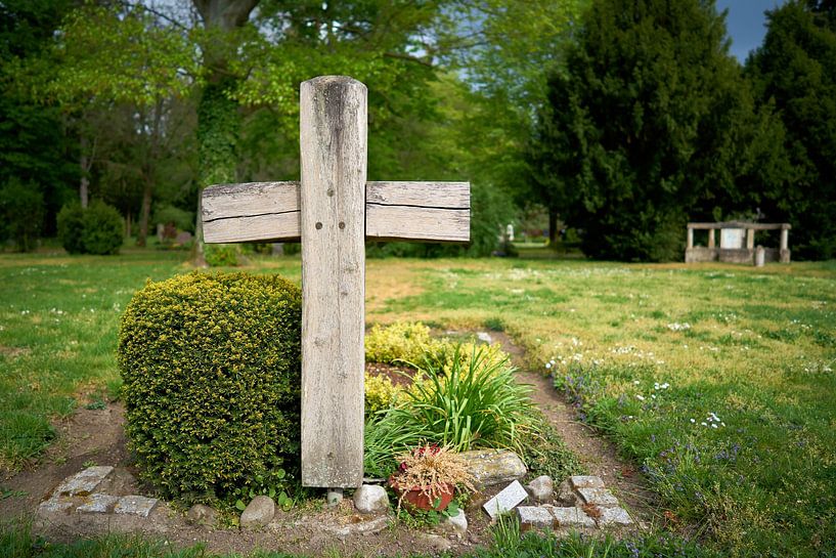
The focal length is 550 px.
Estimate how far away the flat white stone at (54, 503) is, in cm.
309.2
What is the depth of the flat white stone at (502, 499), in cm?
328.1
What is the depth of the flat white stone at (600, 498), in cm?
325.6
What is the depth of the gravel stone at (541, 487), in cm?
345.1
